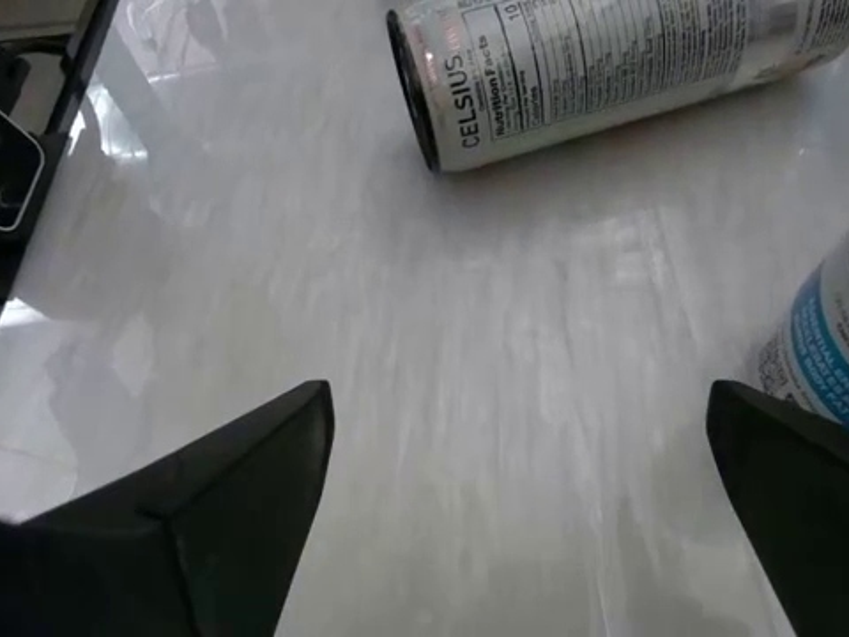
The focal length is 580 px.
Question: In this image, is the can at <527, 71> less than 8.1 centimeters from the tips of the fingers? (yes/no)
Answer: no

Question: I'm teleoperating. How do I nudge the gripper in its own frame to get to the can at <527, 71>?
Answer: right by 0.7 centimeters, then up by 6.5 centimeters, then forward by 9.3 centimeters

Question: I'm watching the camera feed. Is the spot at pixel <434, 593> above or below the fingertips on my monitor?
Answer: below

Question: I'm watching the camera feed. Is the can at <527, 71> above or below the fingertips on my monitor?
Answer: above

